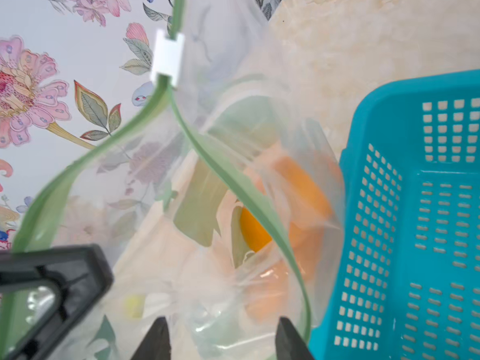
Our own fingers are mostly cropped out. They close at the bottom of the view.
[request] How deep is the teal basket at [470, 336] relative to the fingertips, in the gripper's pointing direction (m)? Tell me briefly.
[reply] Estimated 0.089 m.
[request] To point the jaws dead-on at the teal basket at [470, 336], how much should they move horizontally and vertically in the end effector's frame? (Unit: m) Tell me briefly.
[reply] Move the gripper 0.203 m right and 0.123 m down.
